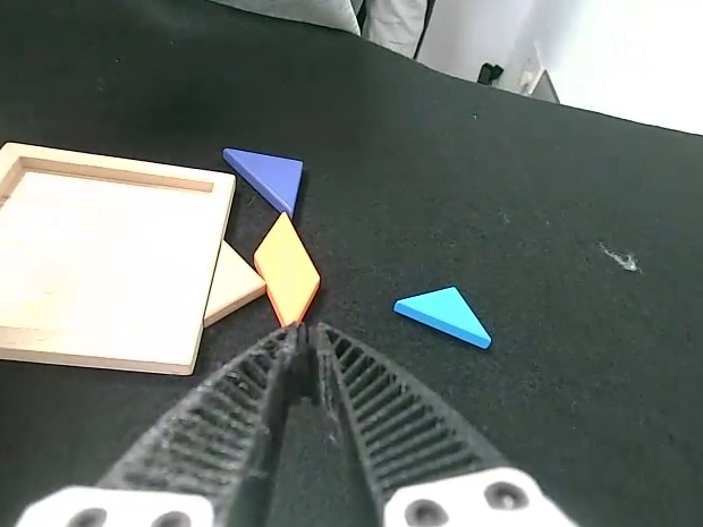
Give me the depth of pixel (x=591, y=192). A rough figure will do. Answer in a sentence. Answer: The camera is 371 mm from pixel (x=591, y=192).
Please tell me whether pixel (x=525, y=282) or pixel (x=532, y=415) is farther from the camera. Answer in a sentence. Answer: I'd go with pixel (x=525, y=282).
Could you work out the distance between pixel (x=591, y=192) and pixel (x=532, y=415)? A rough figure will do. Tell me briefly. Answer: About 203 mm, straight-line.
